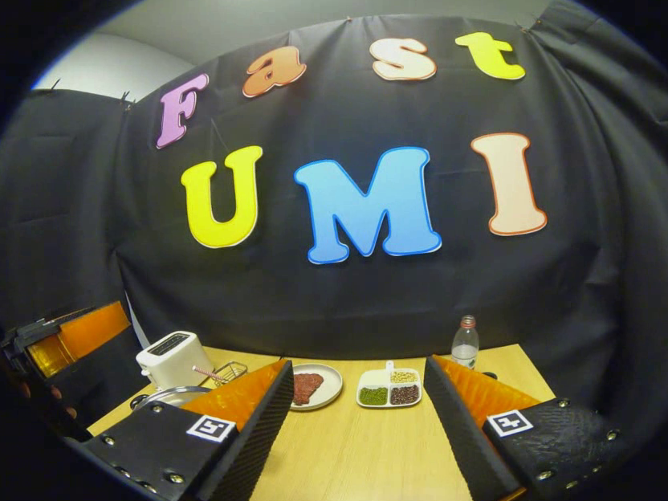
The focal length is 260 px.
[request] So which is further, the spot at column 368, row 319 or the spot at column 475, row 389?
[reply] spot at column 368, row 319
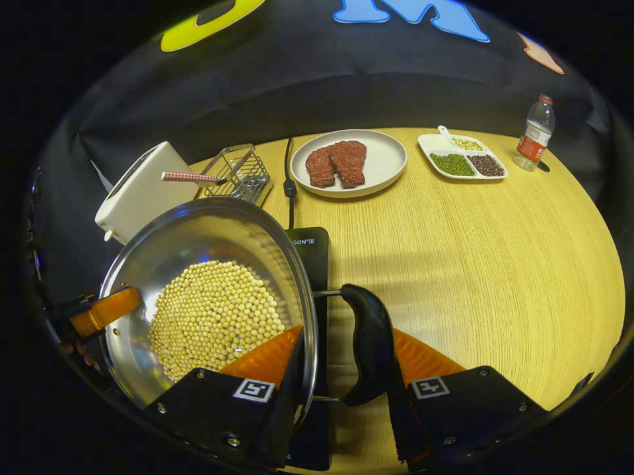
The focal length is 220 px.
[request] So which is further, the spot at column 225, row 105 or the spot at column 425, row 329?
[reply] spot at column 225, row 105
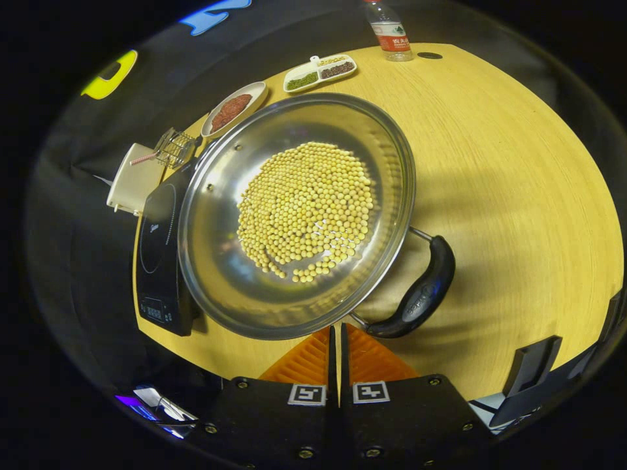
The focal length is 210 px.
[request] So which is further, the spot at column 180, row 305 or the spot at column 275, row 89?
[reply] spot at column 275, row 89
